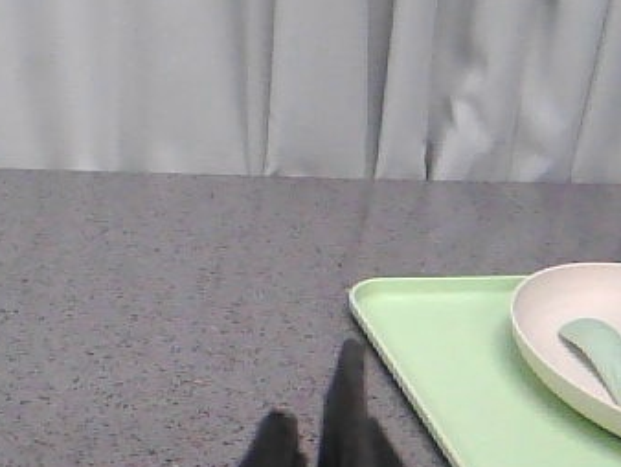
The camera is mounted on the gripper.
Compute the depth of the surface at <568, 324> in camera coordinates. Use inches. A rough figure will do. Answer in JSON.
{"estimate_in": 23}
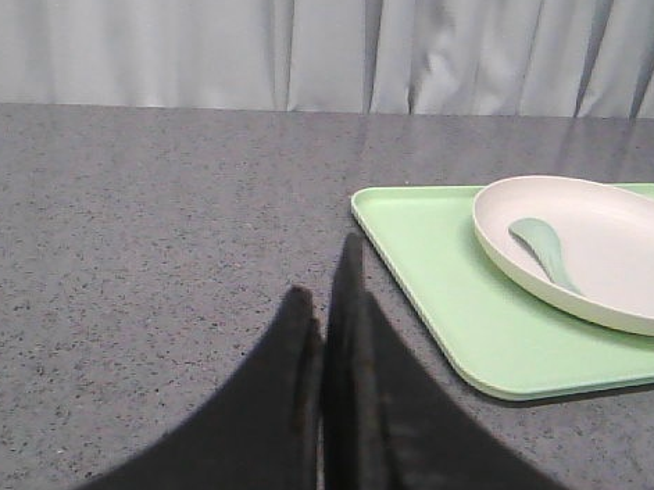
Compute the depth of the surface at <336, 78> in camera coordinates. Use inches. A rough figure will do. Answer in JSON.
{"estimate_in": 32}
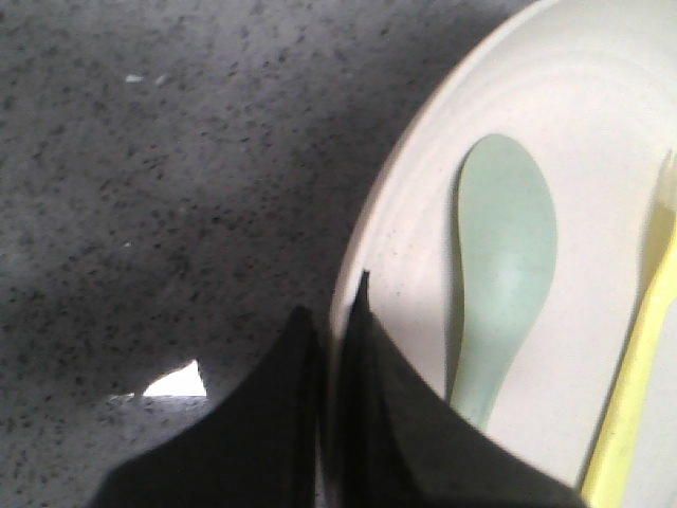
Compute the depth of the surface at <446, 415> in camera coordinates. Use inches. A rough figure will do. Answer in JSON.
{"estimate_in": 3}
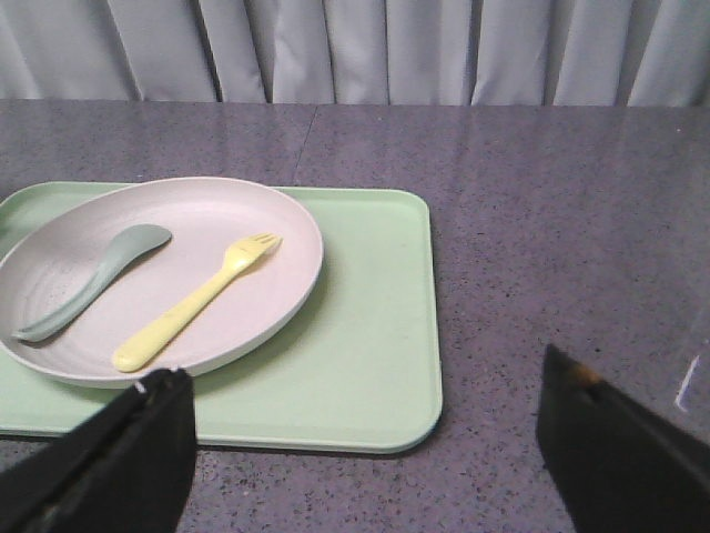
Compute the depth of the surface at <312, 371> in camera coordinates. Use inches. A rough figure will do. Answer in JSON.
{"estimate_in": 13}
